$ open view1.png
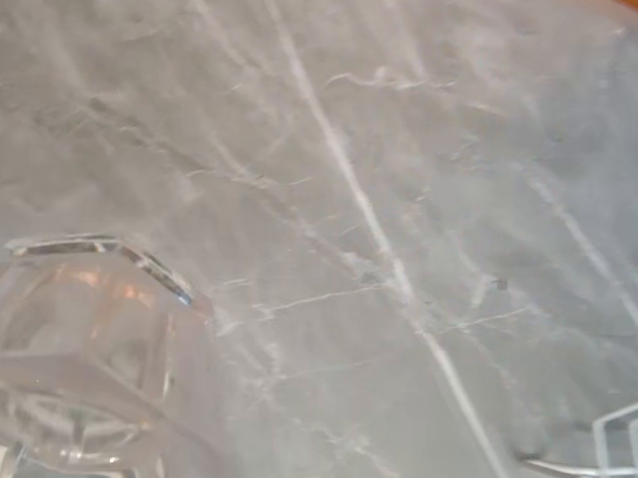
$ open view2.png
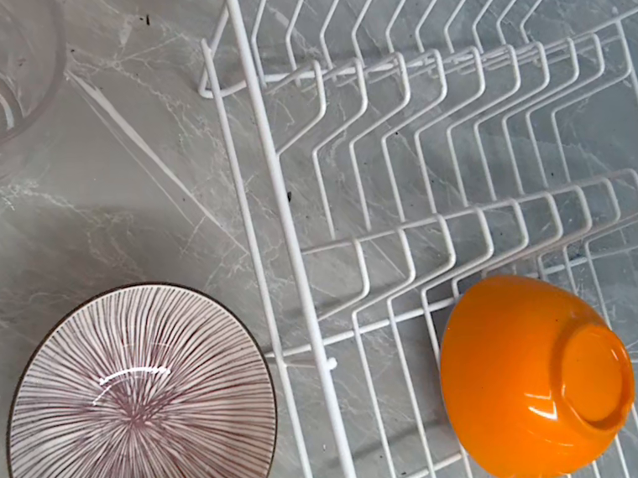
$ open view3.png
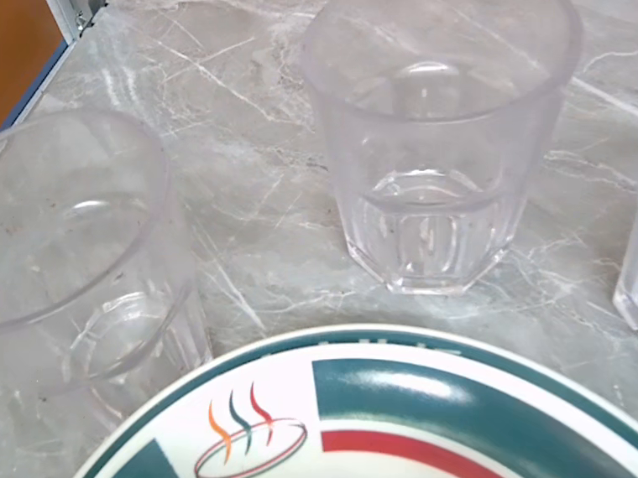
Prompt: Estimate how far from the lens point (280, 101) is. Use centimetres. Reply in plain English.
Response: I'd estimate 32.2cm.

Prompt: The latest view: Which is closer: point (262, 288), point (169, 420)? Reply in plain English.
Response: Point (169, 420) is closer.

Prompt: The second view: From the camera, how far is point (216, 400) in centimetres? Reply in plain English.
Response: Roughly 28.3cm from the viewpoint.

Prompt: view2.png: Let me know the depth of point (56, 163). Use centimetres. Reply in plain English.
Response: It's roughly 28.3cm from the lens.

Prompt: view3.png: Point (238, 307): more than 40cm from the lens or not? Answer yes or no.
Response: No.

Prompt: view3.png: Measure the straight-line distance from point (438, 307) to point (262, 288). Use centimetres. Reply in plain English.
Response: That's roughly 7.2cm.

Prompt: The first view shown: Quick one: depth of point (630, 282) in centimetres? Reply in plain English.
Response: Around 36.1cm.

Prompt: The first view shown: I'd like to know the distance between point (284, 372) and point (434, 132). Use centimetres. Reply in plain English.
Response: Just about 15.4cm.

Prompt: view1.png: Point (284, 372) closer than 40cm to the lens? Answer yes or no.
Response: Yes.

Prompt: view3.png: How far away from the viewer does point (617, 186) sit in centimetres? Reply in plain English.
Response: About 25.5cm.

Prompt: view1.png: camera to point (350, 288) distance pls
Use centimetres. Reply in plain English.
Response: 28.9cm from the camera.

